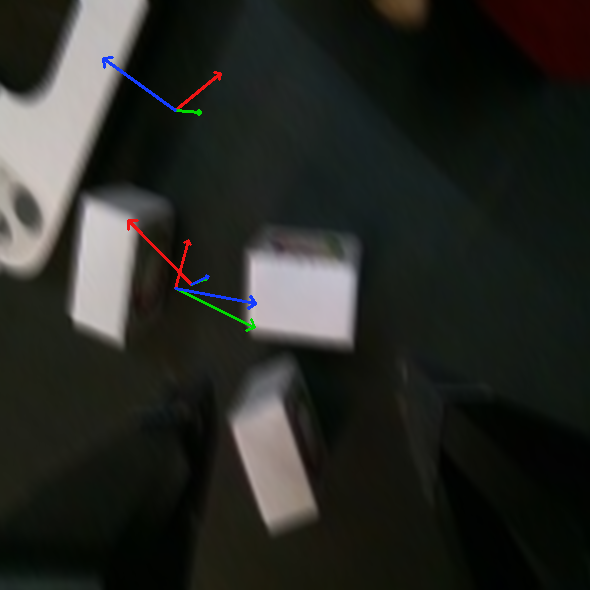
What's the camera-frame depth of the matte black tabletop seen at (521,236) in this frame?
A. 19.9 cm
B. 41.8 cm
A
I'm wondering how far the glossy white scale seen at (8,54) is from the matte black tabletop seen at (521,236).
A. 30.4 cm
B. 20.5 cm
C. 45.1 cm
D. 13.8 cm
B
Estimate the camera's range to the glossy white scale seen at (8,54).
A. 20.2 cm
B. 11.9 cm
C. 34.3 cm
A
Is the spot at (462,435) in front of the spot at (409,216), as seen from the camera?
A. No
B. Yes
B
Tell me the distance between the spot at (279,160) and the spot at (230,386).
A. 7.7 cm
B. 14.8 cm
A
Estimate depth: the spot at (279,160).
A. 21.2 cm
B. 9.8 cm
A
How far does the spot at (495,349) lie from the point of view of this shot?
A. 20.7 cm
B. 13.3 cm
A
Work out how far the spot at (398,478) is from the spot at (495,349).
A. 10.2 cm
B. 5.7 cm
B
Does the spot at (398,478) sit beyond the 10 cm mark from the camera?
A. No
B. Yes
B
